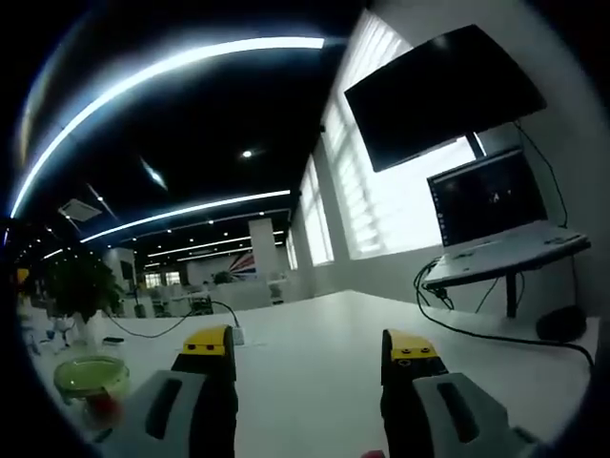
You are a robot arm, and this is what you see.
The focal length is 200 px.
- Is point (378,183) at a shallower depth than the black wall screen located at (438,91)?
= No.
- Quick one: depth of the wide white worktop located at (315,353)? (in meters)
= 0.38
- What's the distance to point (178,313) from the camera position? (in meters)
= 3.47
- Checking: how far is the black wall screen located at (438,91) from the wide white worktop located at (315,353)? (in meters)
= 0.76
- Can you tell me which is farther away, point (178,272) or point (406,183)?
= point (178,272)
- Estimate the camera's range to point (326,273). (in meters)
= 3.24
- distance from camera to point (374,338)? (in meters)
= 0.39
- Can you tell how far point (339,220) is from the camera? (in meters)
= 2.37
